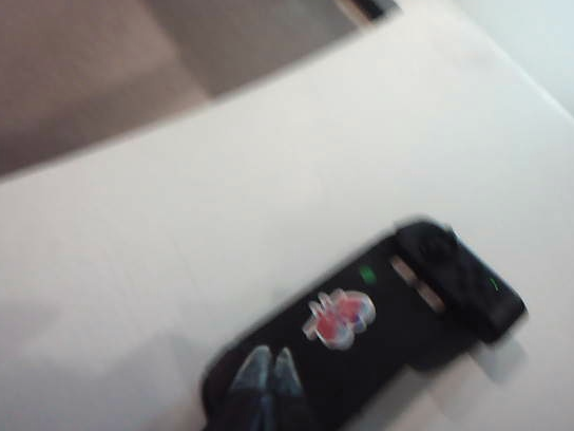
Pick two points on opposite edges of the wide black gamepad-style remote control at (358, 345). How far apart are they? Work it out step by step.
Physical size ≈ 7.7 cm
Opposite edges: (322, 279), (381, 387)
Size in pixels = √((381 − 322)² + (387 − 279)²) = 123 px
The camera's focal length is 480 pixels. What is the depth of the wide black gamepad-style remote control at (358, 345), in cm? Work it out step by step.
Distance = focal length × physical size ÷ size in pixels = 480 × 7.7 ÷ 123 = 30.0 cm
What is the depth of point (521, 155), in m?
0.48
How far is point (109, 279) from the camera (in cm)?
31.9
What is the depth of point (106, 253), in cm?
32.7
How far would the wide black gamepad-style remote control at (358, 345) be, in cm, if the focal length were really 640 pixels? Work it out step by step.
Distance = focal length × physical size ÷ size in pixels = 640 × 7.7 ÷ 123 = 40.1 cm
